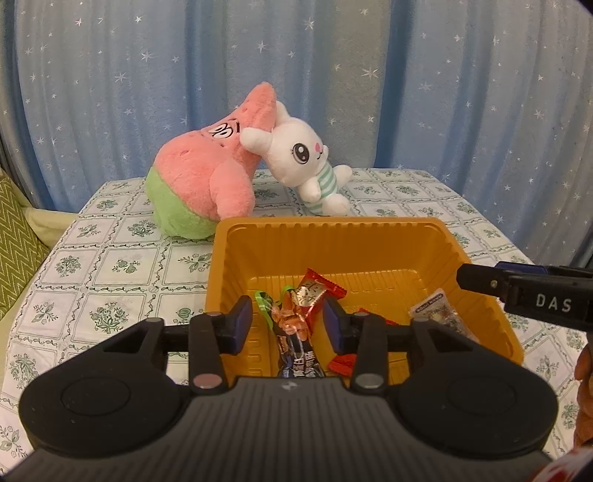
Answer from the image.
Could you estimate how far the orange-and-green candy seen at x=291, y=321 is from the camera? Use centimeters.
22.3 cm.
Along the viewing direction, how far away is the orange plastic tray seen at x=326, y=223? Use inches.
11.5 in.
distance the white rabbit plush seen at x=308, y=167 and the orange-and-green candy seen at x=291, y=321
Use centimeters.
22.1 cm.
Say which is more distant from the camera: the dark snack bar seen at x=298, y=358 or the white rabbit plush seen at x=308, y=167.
The white rabbit plush.
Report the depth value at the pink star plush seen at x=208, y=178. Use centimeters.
30.8 cm.
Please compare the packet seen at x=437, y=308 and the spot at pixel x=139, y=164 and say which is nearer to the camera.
The packet seen at x=437, y=308.
